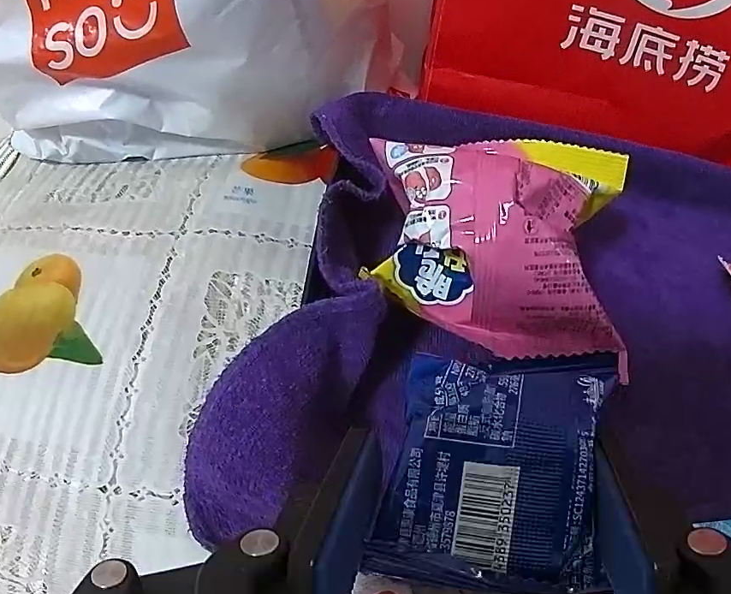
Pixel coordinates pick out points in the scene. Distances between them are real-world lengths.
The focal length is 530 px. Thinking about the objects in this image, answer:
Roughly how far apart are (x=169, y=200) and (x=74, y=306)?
0.241 ft

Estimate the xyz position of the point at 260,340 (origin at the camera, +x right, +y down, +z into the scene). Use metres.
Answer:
(-0.031, 0.013, 0.155)

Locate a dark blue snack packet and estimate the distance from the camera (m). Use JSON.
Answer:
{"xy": [500, 476], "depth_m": 0.101}

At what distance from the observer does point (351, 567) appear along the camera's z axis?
0.086 m

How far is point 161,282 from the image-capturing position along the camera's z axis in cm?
21.9

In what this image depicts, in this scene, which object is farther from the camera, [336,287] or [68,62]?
[68,62]

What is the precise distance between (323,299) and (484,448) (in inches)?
3.06

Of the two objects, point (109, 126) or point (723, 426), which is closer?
point (723, 426)

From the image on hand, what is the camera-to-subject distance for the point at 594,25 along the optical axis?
0.732 feet

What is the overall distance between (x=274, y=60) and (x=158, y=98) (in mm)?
62

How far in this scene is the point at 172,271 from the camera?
223 mm

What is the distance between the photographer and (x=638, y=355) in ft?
0.659

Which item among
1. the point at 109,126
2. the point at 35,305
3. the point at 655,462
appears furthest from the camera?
the point at 109,126

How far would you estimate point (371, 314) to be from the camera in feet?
0.552

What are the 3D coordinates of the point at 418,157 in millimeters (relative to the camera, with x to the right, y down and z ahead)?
(18, -51, 188)

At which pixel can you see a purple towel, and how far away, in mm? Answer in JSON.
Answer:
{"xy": [705, 330], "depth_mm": 211}

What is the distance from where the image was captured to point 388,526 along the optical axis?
10.5 centimetres

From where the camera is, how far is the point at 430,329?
0.199 m

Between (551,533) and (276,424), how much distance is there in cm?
7.9
